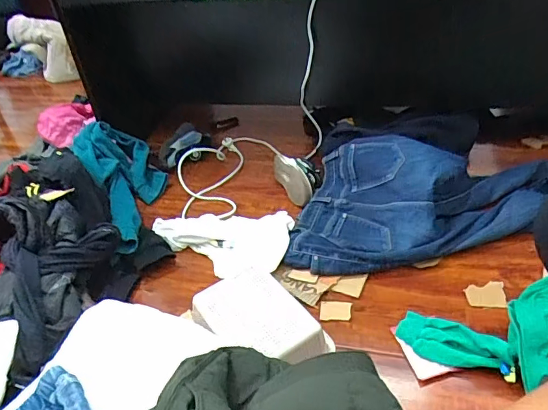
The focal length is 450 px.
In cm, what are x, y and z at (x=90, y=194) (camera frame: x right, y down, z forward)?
(-44.0, -2.6, 107.2)

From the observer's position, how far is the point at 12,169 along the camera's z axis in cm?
133.6

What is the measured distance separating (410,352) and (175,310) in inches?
18.78

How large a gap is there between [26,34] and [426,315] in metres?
2.545

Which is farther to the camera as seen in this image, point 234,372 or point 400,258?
point 400,258

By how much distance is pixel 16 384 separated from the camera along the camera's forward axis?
0.736 metres

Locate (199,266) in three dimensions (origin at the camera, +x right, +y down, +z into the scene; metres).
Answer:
(-0.171, 0.143, 1.029)

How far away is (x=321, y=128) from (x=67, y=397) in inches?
41.69

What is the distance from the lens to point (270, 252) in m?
0.957

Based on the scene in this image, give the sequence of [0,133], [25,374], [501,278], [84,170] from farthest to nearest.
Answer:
[0,133] > [84,170] > [501,278] > [25,374]

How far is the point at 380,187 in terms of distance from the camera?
3.399 feet

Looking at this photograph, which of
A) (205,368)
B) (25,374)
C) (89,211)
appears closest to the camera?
(205,368)

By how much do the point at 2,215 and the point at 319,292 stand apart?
674mm

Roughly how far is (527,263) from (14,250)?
1053 millimetres

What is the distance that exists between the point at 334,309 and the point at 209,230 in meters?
0.357

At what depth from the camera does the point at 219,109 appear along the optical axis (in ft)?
5.022

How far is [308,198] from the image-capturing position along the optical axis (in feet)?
3.757

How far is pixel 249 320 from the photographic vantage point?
789 millimetres

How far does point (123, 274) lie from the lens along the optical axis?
1.000 metres

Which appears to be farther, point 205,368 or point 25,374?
point 25,374

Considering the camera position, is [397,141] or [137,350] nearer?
[137,350]

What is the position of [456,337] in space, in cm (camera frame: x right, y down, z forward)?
(31.8, 23.1, 77.7)

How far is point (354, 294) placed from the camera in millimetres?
917
